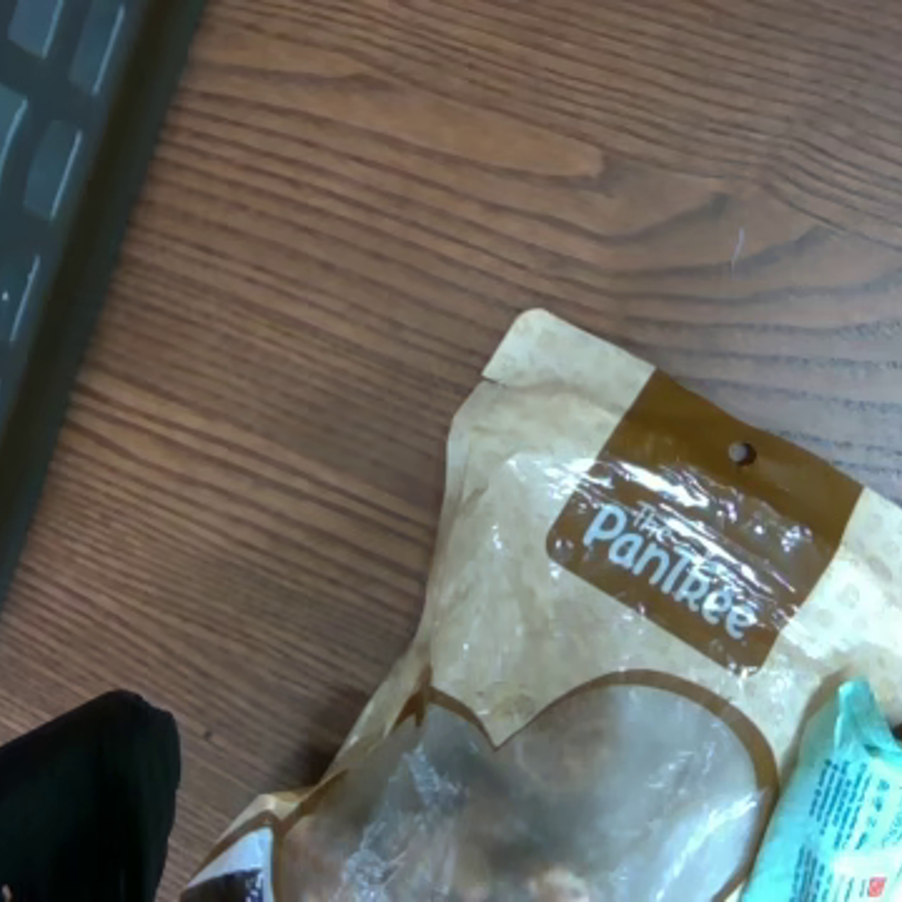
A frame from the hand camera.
### Because of the teal packet at (858,843), which side of the frame is the safe lane, left or right?
left

### In a copy of this image mirrored left-to-right, is the tan Panitee pouch at (680,580) to the right or left of the teal packet at (858,843)?
right

